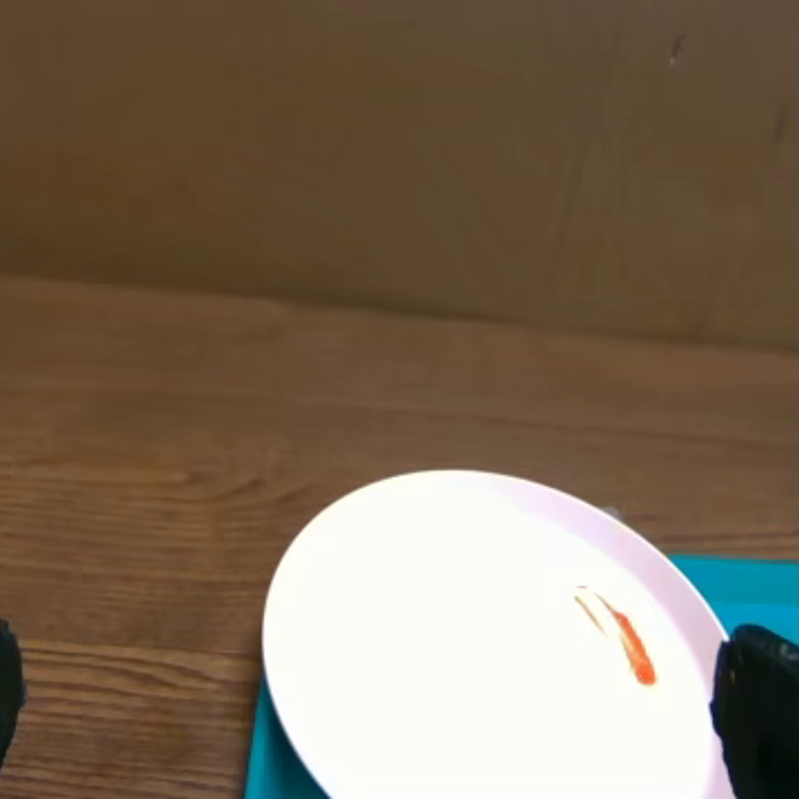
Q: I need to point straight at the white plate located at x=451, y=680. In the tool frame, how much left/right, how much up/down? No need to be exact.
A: The gripper should go 3 centimeters to the right and 16 centimeters down.
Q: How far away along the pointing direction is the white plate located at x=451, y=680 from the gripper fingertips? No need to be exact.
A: About 14 centimeters along the axis.
